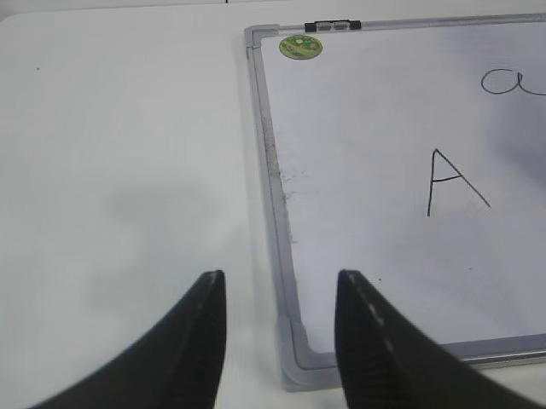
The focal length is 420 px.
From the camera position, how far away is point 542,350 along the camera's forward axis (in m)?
0.298

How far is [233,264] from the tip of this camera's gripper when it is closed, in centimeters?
22.5

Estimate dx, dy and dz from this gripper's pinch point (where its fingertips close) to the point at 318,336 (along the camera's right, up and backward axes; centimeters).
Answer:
(3.0, -7.3, -18.3)

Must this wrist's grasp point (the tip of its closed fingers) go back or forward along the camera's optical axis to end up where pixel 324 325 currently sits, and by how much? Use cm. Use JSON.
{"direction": "forward", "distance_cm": 18.8}

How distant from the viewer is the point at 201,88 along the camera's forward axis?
1.586 feet

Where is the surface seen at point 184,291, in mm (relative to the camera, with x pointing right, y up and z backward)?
(-68, -78, -326)

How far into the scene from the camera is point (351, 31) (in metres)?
0.556

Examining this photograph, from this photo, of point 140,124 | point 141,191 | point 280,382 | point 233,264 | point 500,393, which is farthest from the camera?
point 140,124

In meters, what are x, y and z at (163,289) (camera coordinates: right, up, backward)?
(-0.085, -0.077, -0.327)

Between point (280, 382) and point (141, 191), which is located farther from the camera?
point (141, 191)

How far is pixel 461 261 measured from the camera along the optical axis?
1.123ft

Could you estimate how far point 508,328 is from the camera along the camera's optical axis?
12.13 inches

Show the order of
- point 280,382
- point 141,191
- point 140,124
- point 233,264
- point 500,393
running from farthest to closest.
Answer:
point 140,124
point 141,191
point 233,264
point 280,382
point 500,393

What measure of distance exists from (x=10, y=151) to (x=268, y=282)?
29.2 cm

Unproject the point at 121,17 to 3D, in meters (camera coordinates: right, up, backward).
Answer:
(-0.207, 0.237, -0.578)

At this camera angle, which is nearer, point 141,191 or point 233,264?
point 233,264

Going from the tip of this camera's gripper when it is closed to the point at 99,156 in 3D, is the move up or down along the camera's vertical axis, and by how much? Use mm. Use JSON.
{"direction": "up", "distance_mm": 65}

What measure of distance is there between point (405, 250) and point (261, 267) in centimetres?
12.0

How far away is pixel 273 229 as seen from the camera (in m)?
0.360

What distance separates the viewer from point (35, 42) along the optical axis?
0.538 meters

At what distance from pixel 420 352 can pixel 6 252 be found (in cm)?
36.5

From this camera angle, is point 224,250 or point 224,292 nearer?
point 224,292

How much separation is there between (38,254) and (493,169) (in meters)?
0.413

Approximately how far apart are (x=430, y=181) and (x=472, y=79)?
17.7 cm

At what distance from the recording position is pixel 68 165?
407 millimetres

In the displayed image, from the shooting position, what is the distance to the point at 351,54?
524 mm

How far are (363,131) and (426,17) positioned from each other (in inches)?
10.08
